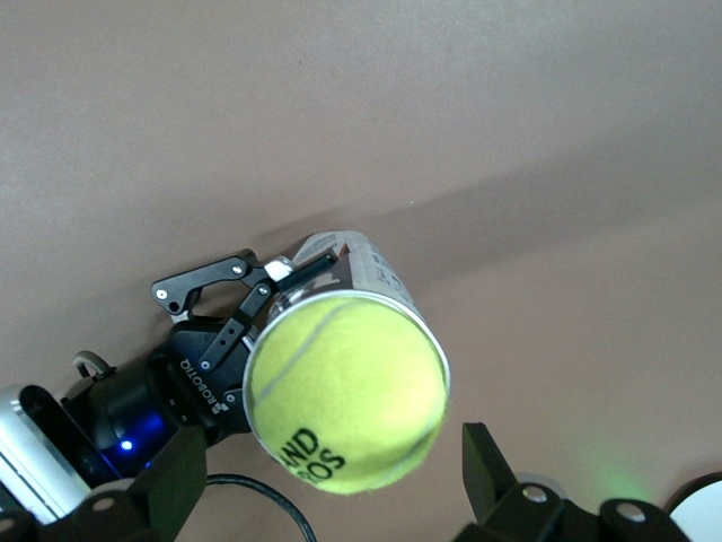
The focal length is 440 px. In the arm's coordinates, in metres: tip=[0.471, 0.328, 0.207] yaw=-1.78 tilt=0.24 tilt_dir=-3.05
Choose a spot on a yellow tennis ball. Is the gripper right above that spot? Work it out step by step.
Yellow tennis ball: pixel (344, 390)
Going straight down, the gripper lands at: (334, 427)
Offset right in the picture ≈ 0.004 m
Offset up in the picture ≈ 0.014 m
Picture right, in the arm's axes = (cos(yaw), sin(yaw)) = (cos(-1.78), sin(-1.78)) = (-0.208, -0.978)
Picture up, in the arm's axes = (-sin(yaw), cos(yaw)) = (0.978, -0.208)
Move = offset right * picture right + offset up * picture up = 0.004 * (-0.208, -0.978) + 0.014 * (0.978, -0.208) = (0.013, -0.007) m
New position = tip + move = (0.471, 0.328) + (0.013, -0.007) = (0.484, 0.321) m
Length of the move = sqrt(0.013^2 + (-0.007)^2) = 0.015 m
Lined up (within 0.02 m)? 0.015 < 0.02, so yes
